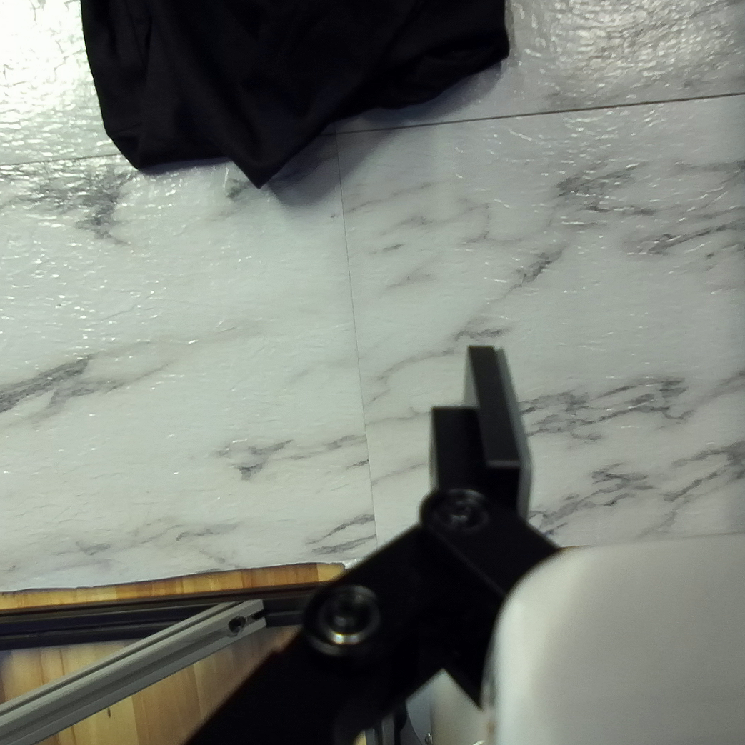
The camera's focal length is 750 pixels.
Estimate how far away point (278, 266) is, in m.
0.467
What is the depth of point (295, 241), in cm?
46.4
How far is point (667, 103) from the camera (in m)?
0.453
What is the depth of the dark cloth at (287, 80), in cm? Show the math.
Actual span ≈ 21.5 cm
Edge pixels: (93, 80), (458, 80)
Apparent span = 458 - 93 = 365 px
Depth = focal length · actual span / apparent span = 750 · 21.5 / 365 = 44.2 cm
